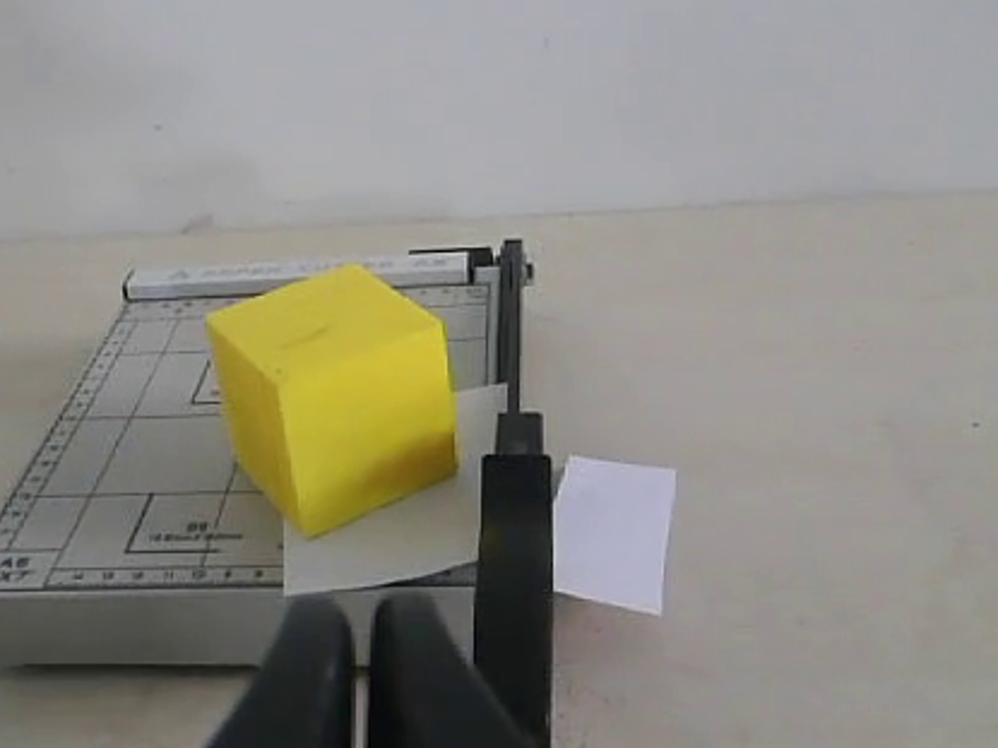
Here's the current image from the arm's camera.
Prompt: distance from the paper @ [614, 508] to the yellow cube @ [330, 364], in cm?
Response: Straight line: 10.3cm.

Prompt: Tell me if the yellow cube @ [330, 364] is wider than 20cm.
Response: No

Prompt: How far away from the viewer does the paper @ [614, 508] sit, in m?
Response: That's 0.382m.

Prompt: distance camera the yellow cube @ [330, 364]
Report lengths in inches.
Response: It's roughly 14.6in from the lens.

